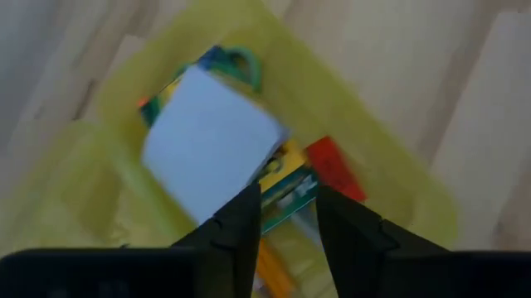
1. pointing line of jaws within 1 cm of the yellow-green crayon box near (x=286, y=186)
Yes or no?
No
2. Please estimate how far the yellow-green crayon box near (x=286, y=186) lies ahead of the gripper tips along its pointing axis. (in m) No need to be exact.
About 0.05 m
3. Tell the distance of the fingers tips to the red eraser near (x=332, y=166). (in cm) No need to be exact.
About 8 cm
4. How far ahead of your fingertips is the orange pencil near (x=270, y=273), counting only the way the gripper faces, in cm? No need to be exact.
About 5 cm
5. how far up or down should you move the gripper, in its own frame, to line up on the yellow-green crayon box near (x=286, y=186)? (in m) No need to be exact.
0.02 m down
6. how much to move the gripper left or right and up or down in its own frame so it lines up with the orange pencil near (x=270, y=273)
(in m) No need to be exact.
0.01 m left; 0.09 m down
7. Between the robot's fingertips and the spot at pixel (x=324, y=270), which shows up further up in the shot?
The robot's fingertips
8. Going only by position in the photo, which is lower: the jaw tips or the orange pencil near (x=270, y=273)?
The orange pencil near (x=270, y=273)
